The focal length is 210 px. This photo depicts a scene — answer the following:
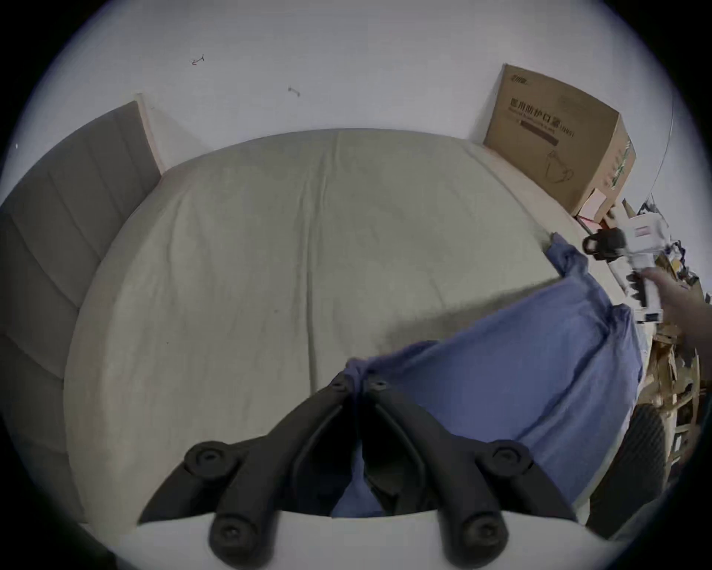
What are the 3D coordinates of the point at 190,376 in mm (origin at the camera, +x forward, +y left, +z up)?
(162, 174, -95)

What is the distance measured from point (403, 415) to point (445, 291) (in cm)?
20.0

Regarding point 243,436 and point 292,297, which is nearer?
point 243,436

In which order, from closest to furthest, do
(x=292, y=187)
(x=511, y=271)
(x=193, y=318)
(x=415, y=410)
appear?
1. (x=415, y=410)
2. (x=193, y=318)
3. (x=511, y=271)
4. (x=292, y=187)

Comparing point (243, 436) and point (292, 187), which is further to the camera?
point (292, 187)

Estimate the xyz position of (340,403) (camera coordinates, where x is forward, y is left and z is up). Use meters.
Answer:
(0.076, 0.007, -0.047)

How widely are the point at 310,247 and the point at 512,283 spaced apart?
293 mm

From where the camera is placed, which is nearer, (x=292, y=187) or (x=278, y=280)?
(x=278, y=280)

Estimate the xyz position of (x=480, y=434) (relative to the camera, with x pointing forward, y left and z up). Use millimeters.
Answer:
(149, -121, -145)

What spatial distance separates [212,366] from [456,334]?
25.5 cm

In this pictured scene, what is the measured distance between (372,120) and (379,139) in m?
0.197

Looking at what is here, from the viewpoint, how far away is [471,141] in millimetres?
799

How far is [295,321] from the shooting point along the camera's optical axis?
20.9 centimetres

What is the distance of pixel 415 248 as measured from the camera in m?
0.280

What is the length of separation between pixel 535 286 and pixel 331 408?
348 millimetres

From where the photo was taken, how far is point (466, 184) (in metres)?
0.423

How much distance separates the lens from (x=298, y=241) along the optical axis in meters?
0.278

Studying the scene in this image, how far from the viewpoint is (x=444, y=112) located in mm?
677

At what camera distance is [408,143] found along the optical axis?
579 millimetres

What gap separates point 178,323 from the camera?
0.195 meters

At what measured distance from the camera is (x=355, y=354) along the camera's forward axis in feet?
0.634

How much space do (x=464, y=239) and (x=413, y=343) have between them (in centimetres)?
19.8

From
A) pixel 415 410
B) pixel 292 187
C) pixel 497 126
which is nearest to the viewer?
pixel 415 410
